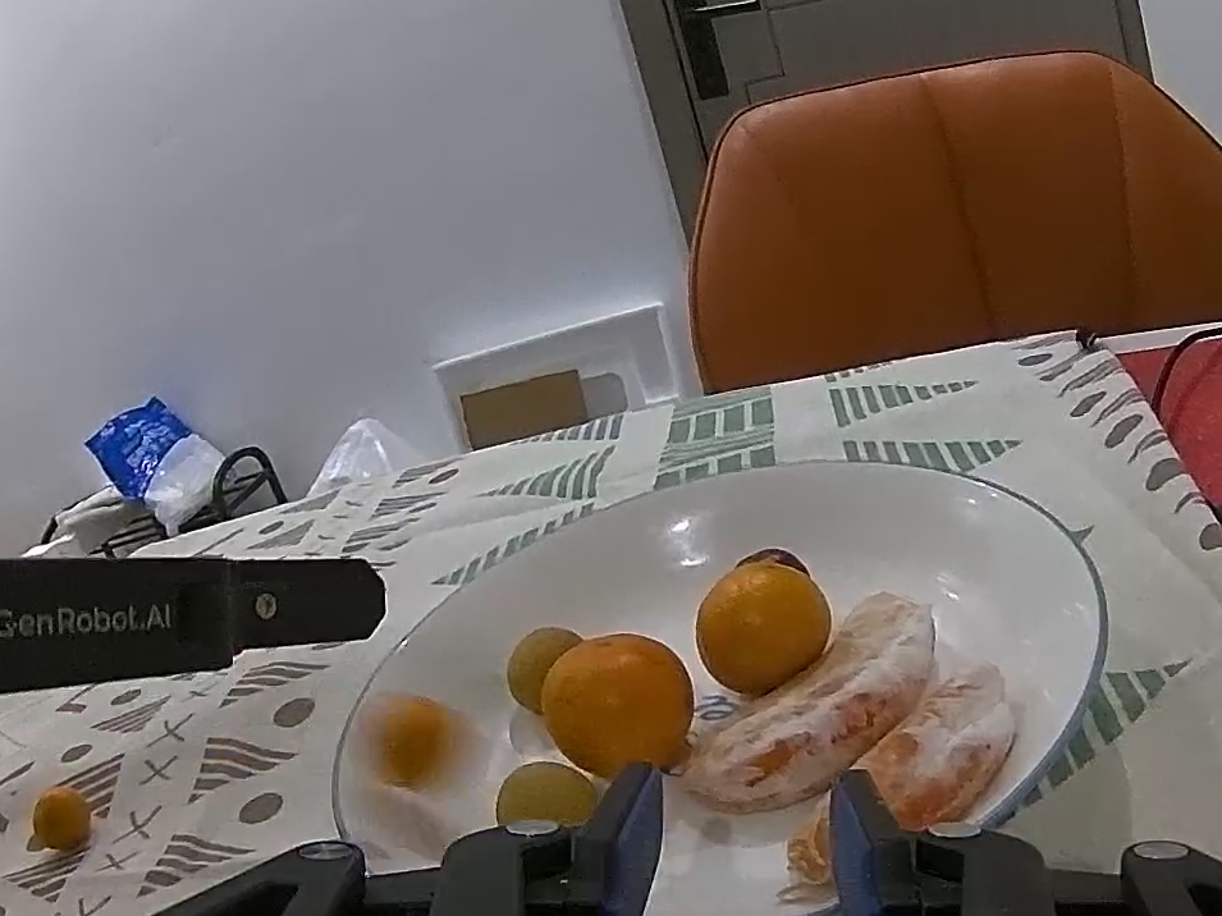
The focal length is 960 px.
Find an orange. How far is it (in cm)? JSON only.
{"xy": [618, 697], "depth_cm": 24.0}
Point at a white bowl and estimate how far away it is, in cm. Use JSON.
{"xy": [1016, 594], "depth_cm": 25.0}
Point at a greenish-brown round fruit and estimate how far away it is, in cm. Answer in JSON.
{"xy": [547, 789], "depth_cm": 22.1}
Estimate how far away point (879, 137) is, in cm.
71.9
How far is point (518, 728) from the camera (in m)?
0.284
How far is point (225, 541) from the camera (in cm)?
55.8
